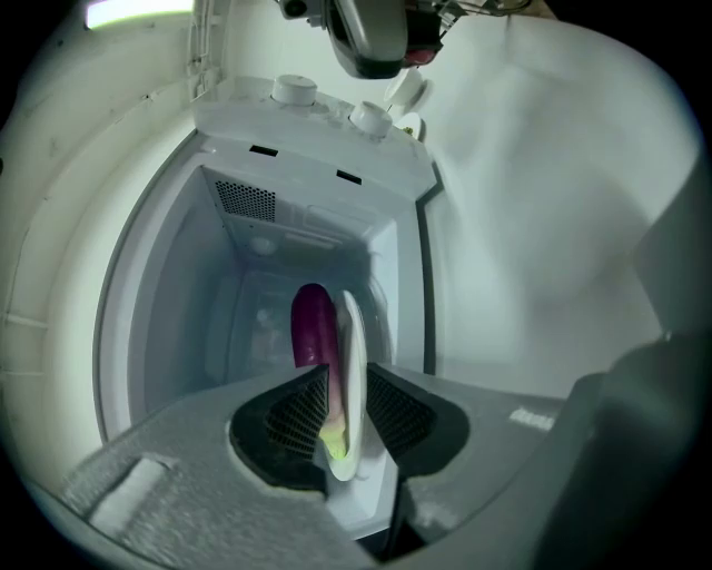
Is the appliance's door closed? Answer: No, the appliance is open and its inside can be seen.
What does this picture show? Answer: A gripper holds a white plate with a purple eggplant on it at the opening of a white microwave-like appliance.
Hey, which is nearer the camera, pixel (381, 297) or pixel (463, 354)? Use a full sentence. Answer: In this photo, of pixel (381, 297) and pixel (463, 354), the one closer to the camera is pixel (463, 354).
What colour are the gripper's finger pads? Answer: The finger pads are black.
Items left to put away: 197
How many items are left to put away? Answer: There are 197 items left to put away.
